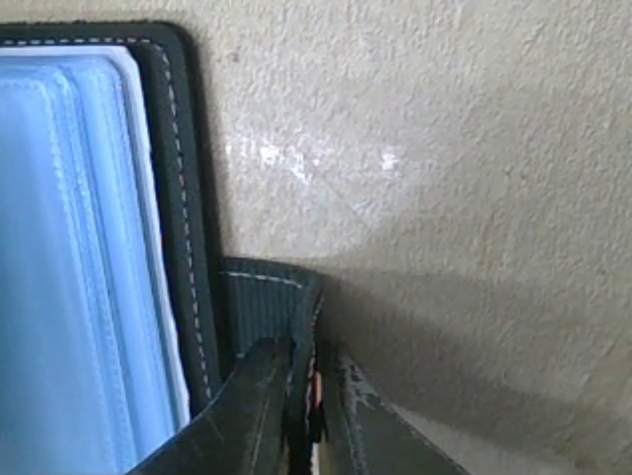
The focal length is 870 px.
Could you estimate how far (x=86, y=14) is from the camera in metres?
0.147

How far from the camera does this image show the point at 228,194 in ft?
0.487

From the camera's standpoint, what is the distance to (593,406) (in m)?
0.135

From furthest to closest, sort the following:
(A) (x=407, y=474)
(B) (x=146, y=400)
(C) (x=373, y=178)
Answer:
(B) (x=146, y=400)
(C) (x=373, y=178)
(A) (x=407, y=474)

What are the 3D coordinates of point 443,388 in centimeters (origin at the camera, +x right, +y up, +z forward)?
(2.1, -2.5, 14.5)

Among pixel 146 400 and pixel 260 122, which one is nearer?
pixel 260 122

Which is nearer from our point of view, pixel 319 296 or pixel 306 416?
pixel 306 416

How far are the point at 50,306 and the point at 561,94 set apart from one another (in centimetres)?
9.8

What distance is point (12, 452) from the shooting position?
17.8 cm

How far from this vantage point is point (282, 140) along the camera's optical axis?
0.460 feet

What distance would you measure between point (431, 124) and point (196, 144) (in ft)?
0.129

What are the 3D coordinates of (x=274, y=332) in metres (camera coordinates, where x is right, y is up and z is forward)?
(-0.007, -0.016, 0.152)

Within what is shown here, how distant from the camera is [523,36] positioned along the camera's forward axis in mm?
119

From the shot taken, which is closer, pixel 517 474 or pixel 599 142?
pixel 599 142

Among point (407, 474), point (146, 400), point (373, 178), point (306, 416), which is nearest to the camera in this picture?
point (407, 474)

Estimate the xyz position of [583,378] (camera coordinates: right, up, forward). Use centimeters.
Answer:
(4.1, -2.2, 13.4)

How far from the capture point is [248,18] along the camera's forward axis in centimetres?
13.5

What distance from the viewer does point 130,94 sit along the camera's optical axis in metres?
0.141

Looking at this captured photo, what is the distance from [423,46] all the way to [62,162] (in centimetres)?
6.5

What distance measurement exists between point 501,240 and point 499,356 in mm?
20

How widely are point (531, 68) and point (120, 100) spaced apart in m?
0.065

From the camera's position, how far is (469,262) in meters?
0.135

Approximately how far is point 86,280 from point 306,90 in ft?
0.176
